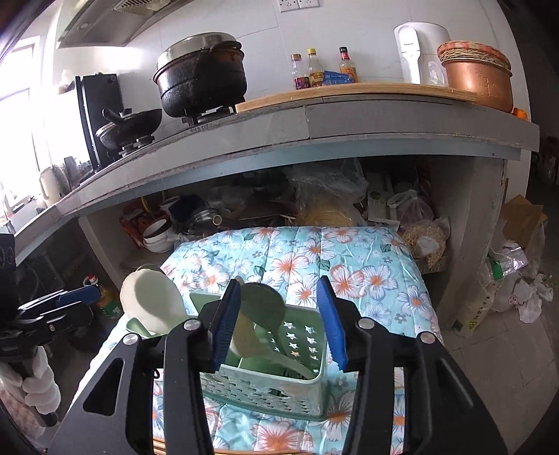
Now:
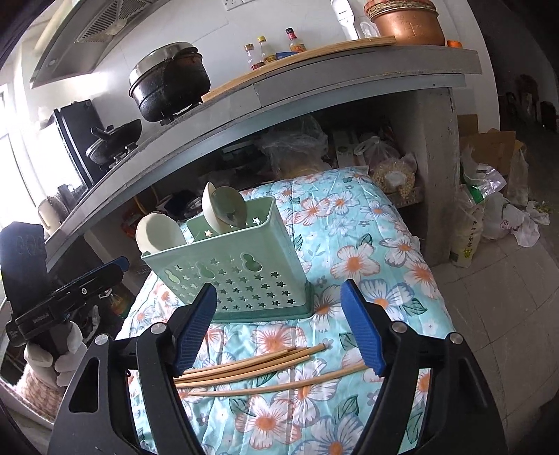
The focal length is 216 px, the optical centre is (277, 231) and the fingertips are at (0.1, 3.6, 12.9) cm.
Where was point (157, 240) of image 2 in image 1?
[148, 303]
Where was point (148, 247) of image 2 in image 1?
[136, 310]
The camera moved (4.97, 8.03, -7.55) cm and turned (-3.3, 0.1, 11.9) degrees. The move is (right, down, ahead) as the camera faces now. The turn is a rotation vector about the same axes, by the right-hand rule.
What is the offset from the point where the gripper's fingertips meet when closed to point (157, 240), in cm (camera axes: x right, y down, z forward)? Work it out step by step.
Same point in image 1: (148, 303)
Lens distortion: too large to triangulate
Depth ≈ 27.4 cm
Right of the camera ≈ -17.2 cm
Down from the camera ≈ 1.3 cm
Offset = (right, down, depth) - fingertips = (-17.2, 1.3, 27.4) - (0.1, 3.6, 12.9) = (-17.3, -2.3, 14.5) cm
Between the fingers? no
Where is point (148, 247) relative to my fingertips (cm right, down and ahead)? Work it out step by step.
Same point in image 1: (136, 310)
Lens distortion: too large to triangulate
Depth ≈ 26.4 cm
Right of the camera ≈ -18.1 cm
Down from the camera ≈ 2.2 cm
Offset = (right, down, depth) - fingertips = (-18.1, 2.2, 26.4) - (0.1, 3.6, 12.9) = (-18.2, -1.4, 13.5) cm
Between the fingers? no
